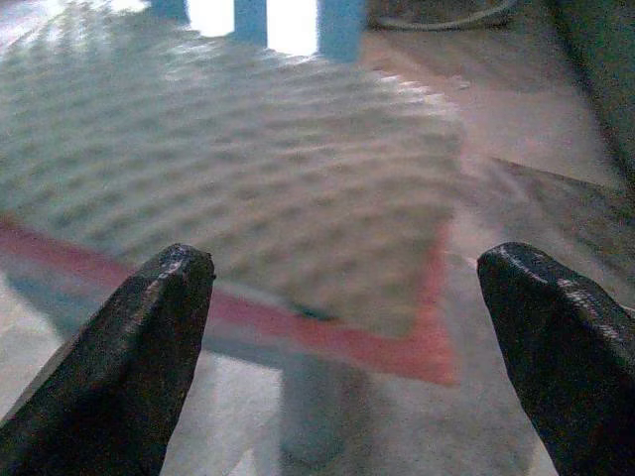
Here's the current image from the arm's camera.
With the surface at (57, 356) set to zero depth, the surface at (592, 161) sits at 802 mm.
Measured from the camera, the pillow at pixel (229, 168) is 203 mm away.
A straight line from the pillow at pixel (229, 168) to the surface at (212, 207) would be 24 mm long.
Looking at the surface at (370, 107) and the surface at (123, 211), the camera sits closer to the surface at (123, 211).
